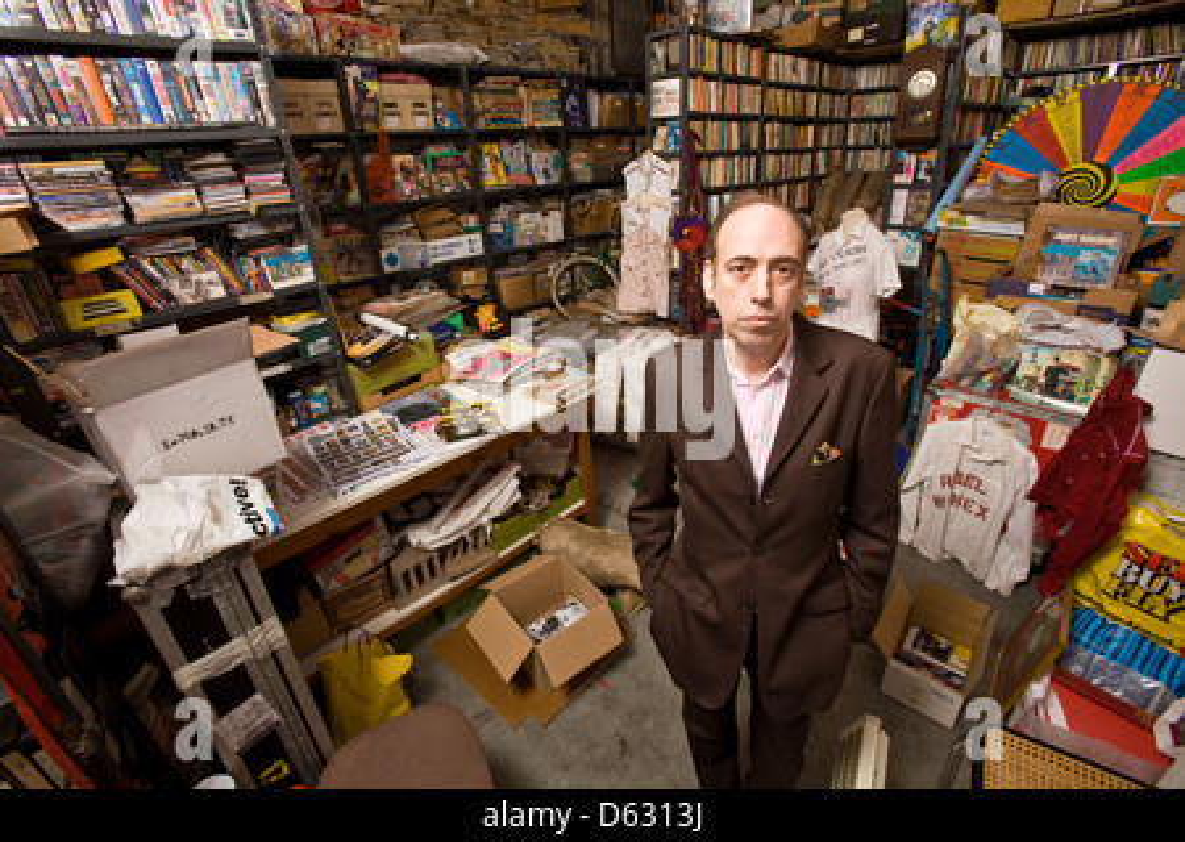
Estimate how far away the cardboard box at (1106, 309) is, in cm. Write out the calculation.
Endpoints: (1082, 298), (1136, 311)
True size ≈ 25.2 cm
Apparent size = √((1136 - 1082)² + (311 - 298)²) = 56 px
Focal length ≈ 540 px
Depth = focal length × true size / apparent size = 540 × 25.2 / 56 = 243.0 cm
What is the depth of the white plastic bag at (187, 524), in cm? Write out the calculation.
Endpoints: (111, 580), (280, 519)
True size ≈ 41.0 cm
Apparent size = √((280 - 111)² + (580 - 519)²) = 180 px
Depth = focal length × true size / apparent size = 540 × 41.0 / 180 = 123.0 cm
